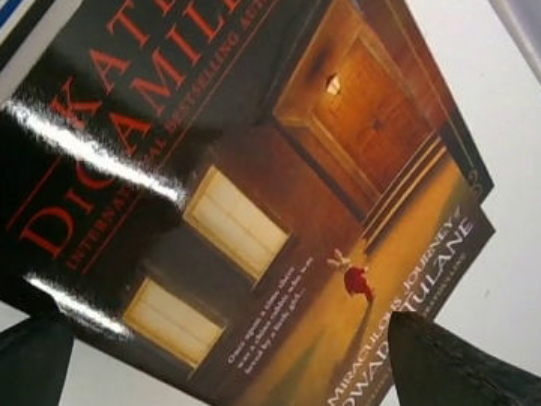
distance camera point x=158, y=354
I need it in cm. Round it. approximately 17cm
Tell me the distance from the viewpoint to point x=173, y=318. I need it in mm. approximately 168mm
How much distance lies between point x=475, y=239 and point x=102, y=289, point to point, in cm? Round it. approximately 17cm
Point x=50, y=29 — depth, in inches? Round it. approximately 5in
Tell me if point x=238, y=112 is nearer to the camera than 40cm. yes
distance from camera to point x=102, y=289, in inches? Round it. approximately 6in
